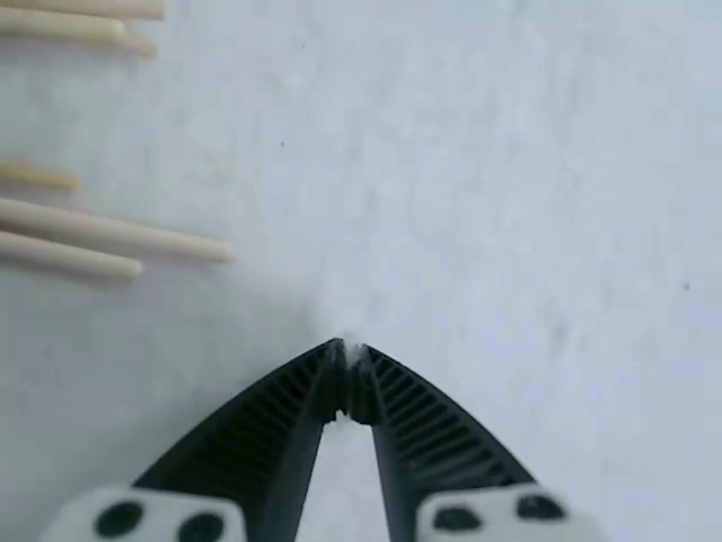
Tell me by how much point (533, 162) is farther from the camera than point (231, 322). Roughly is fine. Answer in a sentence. Subtracting the depth of point (231, 322) from that of point (533, 162) gives 3 cm.
